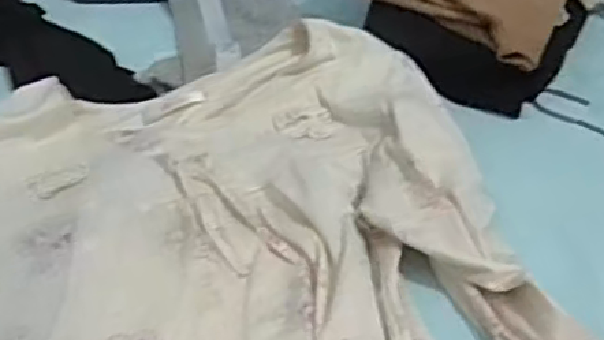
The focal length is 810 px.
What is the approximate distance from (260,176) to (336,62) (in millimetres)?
130

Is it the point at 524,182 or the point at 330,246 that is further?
the point at 524,182

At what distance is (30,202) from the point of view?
0.640 m

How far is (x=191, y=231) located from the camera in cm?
58.6

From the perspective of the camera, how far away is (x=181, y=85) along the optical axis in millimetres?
721

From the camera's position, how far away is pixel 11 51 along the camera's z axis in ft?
2.584

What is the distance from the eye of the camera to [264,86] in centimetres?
69.6

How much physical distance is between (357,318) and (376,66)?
9.95 inches

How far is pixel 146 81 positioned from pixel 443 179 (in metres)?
0.279

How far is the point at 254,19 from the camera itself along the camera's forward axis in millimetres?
806

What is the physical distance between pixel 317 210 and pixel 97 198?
0.163 meters

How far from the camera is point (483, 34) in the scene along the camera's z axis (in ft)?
2.225

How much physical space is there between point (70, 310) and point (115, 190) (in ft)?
0.391

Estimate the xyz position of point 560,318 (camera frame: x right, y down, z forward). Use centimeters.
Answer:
(15.6, 9.0, 48.8)

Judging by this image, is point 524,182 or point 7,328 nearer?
point 7,328

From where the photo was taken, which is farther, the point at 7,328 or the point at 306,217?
the point at 306,217

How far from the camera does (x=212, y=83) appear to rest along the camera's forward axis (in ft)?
2.333

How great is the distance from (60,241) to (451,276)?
0.281 meters

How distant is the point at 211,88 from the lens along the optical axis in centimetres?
70.9

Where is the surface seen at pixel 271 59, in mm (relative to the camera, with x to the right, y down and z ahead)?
(-27, -97, 711)

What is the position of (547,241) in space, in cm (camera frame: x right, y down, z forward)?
(18.0, 5.2, 59.4)
